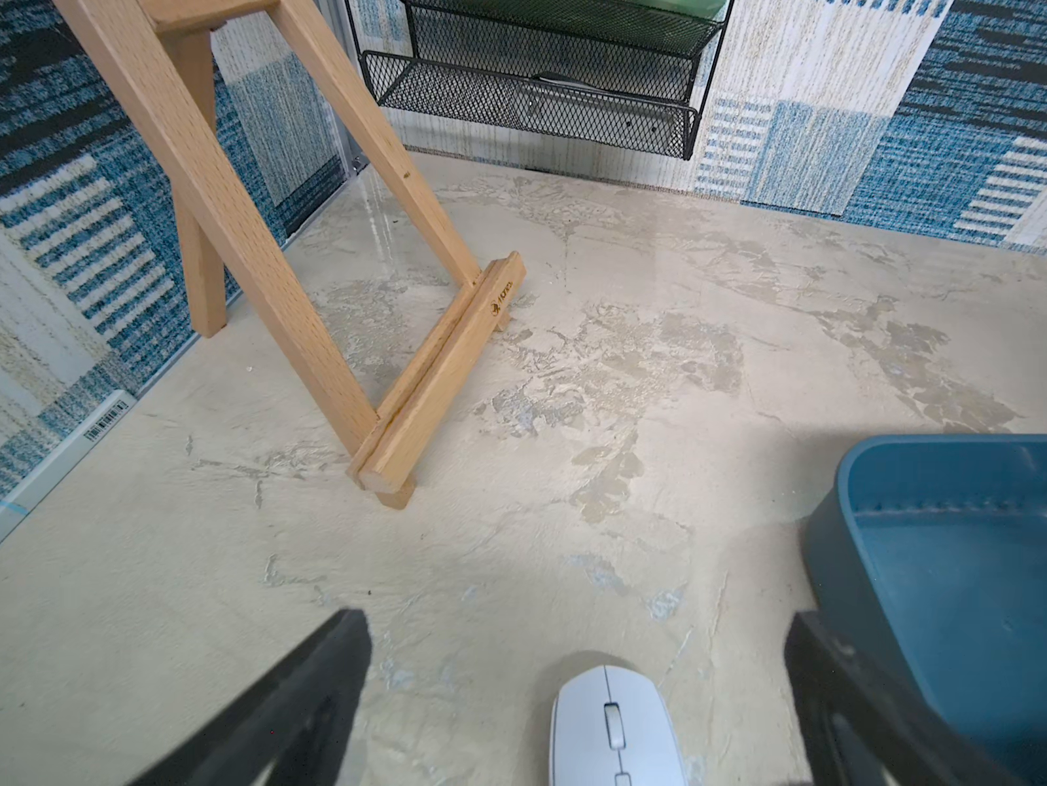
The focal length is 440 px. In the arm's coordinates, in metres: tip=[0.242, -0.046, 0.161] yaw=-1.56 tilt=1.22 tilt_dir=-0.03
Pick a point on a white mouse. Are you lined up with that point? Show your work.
White mouse: pixel (610, 728)
Where the gripper would land if lowered vertically: (549, 721)
Offset right in the image ≈ 0.025 m
Offset up in the image ≈ -0.002 m
Image right, in the arm's axes = (cos(yaw), sin(yaw)) = (cos(-1.56), sin(-1.56)) = (0.011, -1.000)
Image up, in the arm's axes = (-sin(yaw), cos(yaw)) = (1.000, 0.011)
Move = offset right × image right + offset up × image up = 0.025 × (0.011, -1.000) + (-0.002) × (1.000, 0.011) = (-0.002, -0.025) m
Goal = tip + move = (0.242, -0.046) + (-0.002, -0.025) = (0.240, -0.071) m
Length of the move = √((-0.002)² + (-0.025)²) = 0.025 m
Lined up (within 0.02 m)? 0.025 ≥ 0.02, so no
